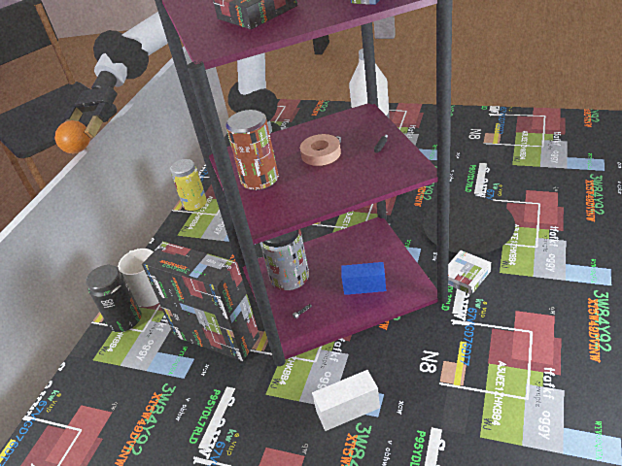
Q: Does the plate seen at column 472, row 224 fall at a range of less than 2 m from the camera?
A: Yes
Q: Give me the direct distance from the plate seen at column 472, row 224 to point column 28, row 8. [m]
A: Approximately 2.104 m
Q: Give me the depth of the can seen at column 252, row 149. [m]
A: Approximately 0.973 m
Q: Need to know how much deeper the jar seen at column 189, row 184 is than the block seen at column 363, row 278. [m]
A: Approximately 0.270 m
Q: How far apart, point to point, are the jar seen at column 189, row 184 and the block seen at column 363, row 278 (m)?
A: Approximately 0.523 m
